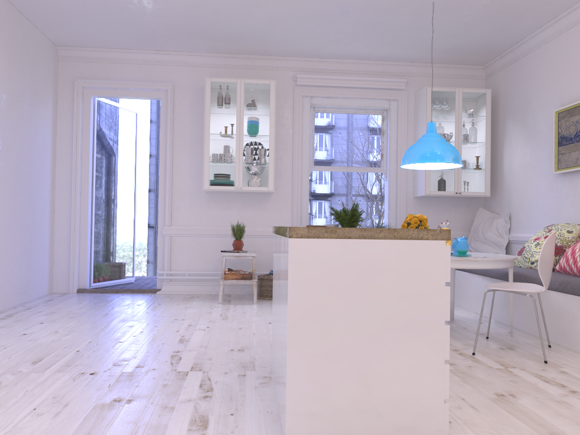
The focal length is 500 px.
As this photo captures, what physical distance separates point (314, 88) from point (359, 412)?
4927 millimetres

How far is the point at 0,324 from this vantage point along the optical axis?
4.09m

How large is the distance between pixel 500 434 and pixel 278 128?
475 cm

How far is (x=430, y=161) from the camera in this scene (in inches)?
172

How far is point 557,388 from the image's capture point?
2.68 m

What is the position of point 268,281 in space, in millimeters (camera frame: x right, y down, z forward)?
(-250, 757, 5916)

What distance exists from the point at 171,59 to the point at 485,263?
14.4ft

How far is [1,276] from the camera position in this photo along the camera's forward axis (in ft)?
15.5

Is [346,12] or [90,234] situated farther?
[90,234]

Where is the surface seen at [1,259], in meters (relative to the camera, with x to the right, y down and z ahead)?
(-2.70, 0.39, 4.71)

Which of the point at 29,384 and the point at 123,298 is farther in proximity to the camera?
the point at 123,298

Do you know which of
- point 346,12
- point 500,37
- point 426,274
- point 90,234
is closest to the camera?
point 426,274

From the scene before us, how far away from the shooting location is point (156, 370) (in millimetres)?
2900

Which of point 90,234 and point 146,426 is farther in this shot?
point 90,234

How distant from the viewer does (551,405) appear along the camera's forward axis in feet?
7.94

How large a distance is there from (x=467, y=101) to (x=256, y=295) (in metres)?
3.45

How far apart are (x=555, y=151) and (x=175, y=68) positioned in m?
4.34

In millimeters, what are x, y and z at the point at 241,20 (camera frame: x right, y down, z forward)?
(-499, -2009, 5113)

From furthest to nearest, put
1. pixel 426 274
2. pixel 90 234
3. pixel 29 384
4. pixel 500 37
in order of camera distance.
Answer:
pixel 90 234 → pixel 500 37 → pixel 29 384 → pixel 426 274

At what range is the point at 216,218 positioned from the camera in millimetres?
6164

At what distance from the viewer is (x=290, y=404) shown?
1951 millimetres

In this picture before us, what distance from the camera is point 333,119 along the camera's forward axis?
647 centimetres

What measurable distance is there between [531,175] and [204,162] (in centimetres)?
362
